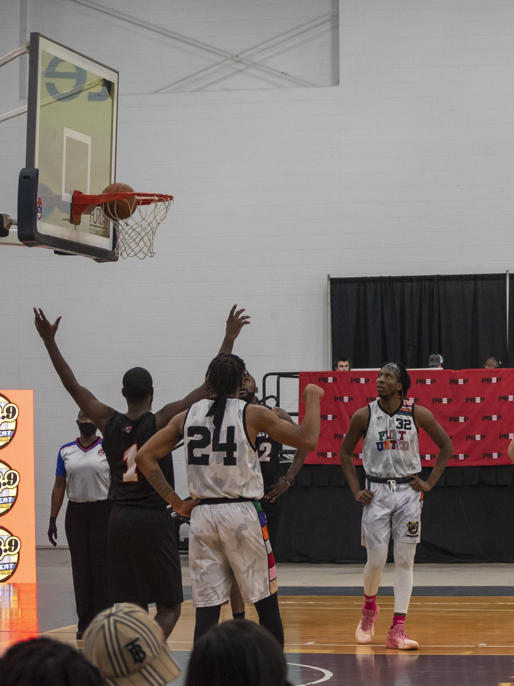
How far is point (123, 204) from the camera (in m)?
12.55
